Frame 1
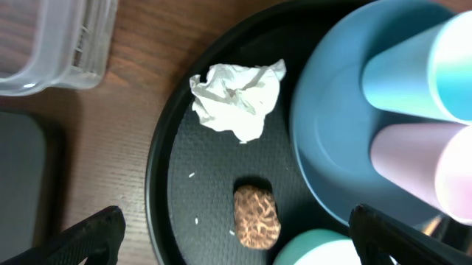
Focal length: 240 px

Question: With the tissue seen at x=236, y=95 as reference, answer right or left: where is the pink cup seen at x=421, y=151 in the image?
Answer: right

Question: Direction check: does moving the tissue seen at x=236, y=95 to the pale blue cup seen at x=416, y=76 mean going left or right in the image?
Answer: right

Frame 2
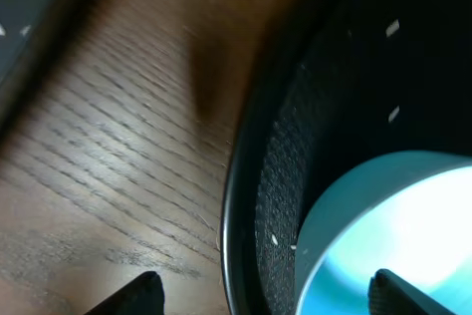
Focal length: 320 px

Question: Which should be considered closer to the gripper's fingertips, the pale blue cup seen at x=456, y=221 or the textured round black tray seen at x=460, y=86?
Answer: the pale blue cup

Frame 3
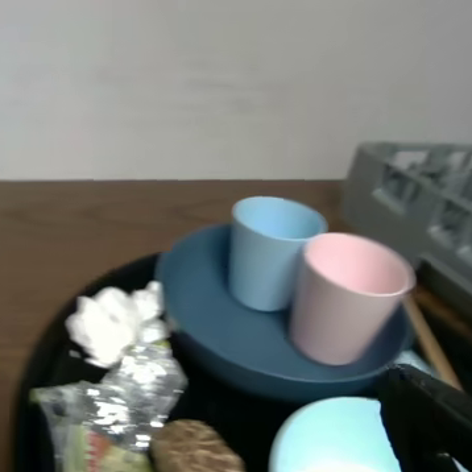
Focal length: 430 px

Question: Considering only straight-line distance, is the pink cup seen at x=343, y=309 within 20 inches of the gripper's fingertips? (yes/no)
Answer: yes

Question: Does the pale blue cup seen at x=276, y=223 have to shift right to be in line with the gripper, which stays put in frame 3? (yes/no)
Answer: no

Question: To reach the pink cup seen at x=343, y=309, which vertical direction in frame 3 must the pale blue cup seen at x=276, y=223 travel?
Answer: down

